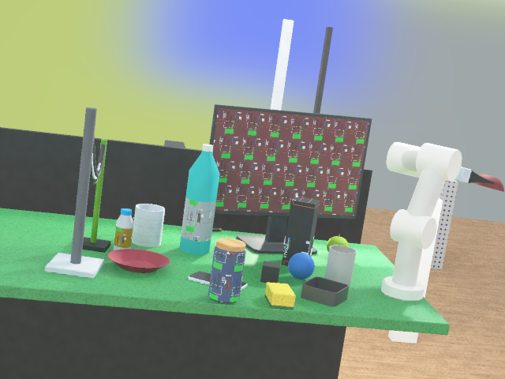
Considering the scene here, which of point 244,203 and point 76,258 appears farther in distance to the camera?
point 244,203

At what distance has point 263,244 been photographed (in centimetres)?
282.2

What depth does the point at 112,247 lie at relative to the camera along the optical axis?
260.2cm

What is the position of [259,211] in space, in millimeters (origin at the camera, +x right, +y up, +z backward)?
(23, -66, -2808)

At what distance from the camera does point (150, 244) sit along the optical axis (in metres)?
2.66

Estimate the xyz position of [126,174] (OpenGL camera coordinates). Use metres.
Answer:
(-0.420, 0.049, -3.094)

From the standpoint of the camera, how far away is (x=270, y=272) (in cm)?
246.9

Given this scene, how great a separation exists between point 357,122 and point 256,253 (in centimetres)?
52.1

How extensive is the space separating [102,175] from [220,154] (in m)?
0.37

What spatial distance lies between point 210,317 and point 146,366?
0.29 metres

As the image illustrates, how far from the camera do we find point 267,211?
2819 millimetres

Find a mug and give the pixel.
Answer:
(147,225)

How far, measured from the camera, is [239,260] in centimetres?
224.7

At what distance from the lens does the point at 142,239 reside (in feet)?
8.70

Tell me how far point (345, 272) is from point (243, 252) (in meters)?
0.40

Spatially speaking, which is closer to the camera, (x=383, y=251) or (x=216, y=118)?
(x=216, y=118)

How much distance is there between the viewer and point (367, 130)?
288.5 cm

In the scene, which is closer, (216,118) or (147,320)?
(216,118)
